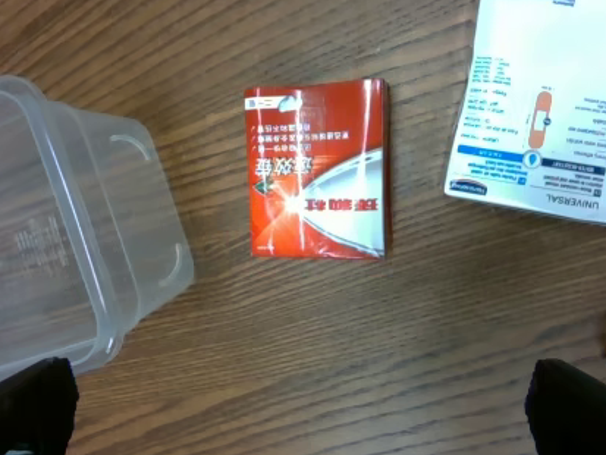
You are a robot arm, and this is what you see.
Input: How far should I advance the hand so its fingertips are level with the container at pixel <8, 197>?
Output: Approximately 9.1 in.
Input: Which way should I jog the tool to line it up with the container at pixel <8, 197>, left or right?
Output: Left, as far as I can tell.
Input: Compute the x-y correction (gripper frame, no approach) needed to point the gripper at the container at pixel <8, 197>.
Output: It's 8.0 in left and 2.3 in down in the gripper's frame.
